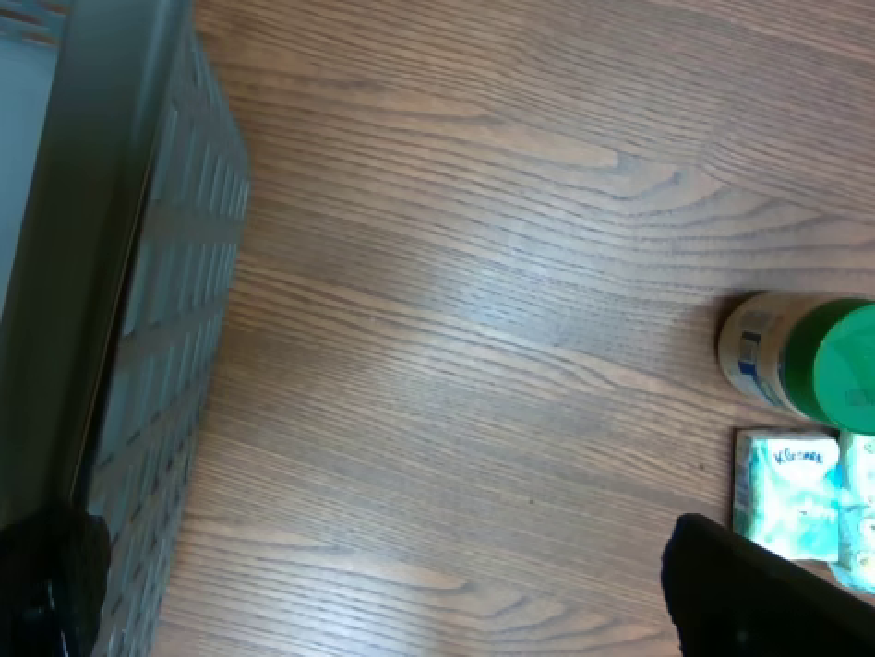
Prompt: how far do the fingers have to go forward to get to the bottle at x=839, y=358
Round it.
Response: Approximately 7 inches.

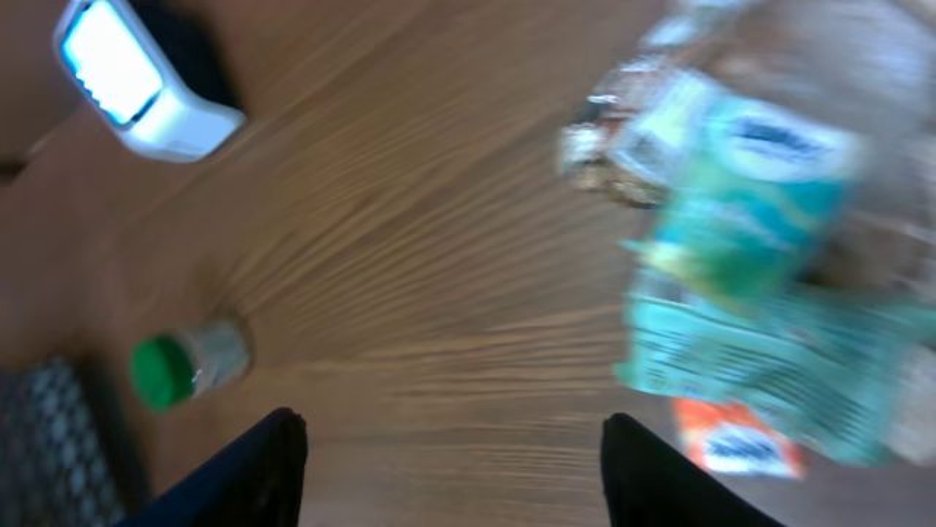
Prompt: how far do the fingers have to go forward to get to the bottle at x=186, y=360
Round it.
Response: Approximately 11 inches.

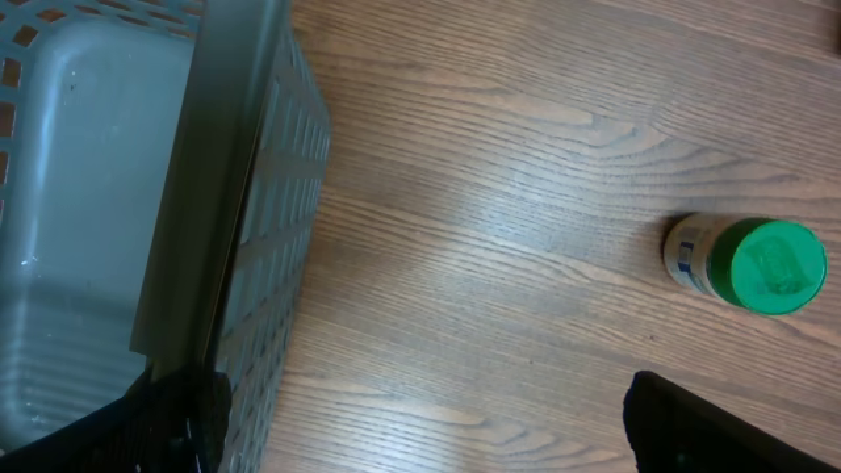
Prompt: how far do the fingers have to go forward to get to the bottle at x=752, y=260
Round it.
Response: Approximately 7 inches.

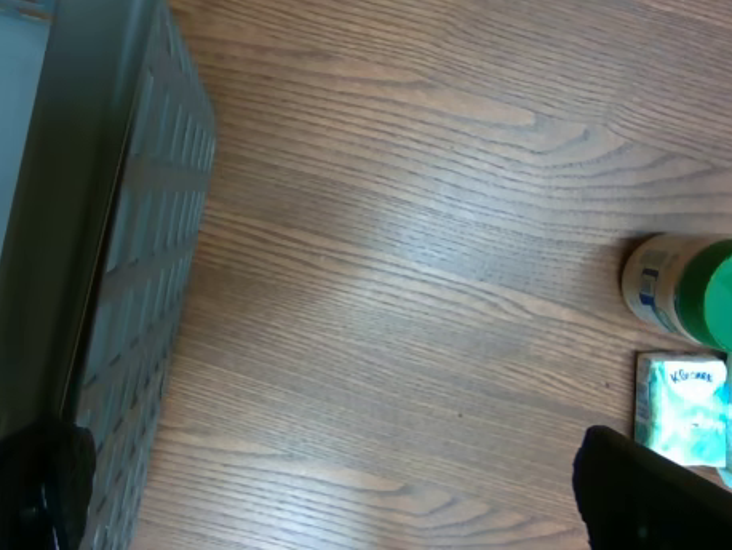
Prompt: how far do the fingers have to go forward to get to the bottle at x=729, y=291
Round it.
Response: Approximately 7 inches.

